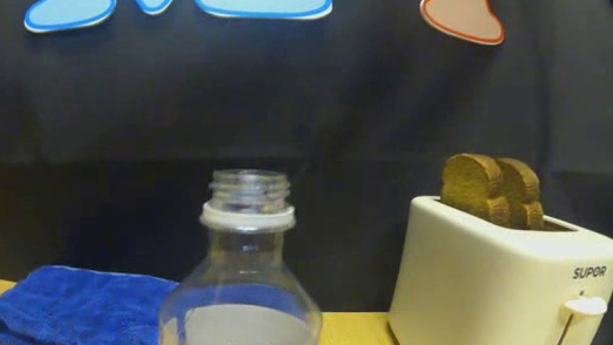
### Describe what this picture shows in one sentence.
An open clear plastic bottle stands between a blue cloth and a white toaster holding two slices of bread, in front of a dark backdrop.

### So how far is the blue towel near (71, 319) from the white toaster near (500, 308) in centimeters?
Approximately 34.2 cm

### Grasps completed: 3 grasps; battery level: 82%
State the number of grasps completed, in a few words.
3 grasps

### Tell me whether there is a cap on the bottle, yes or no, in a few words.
No, it is uncapped.

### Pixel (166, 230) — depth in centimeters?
Approximately 38.5 cm

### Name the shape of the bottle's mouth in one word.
Round

